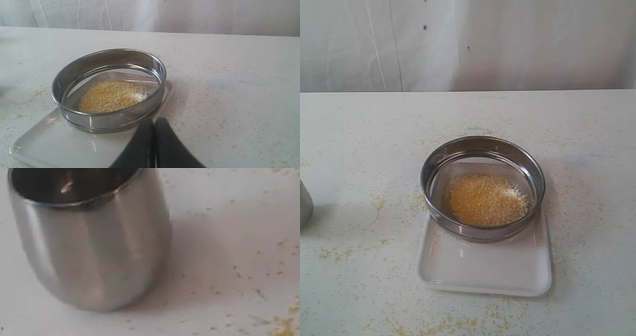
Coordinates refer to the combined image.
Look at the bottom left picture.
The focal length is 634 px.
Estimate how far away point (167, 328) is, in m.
0.312
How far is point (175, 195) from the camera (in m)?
0.390
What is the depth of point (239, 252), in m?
0.344
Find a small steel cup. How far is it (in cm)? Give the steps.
Position in the image: (92, 213)
Endpoints: (20, 237), (164, 197)
Apparent size = √((164 − 20)² + (237 − 197)²) = 149 px
Actual size ≈ 7.0 cm
Depth = focal length × actual size ÷ apparent size = 634 × 7.0 ÷ 149 = 29.8 cm
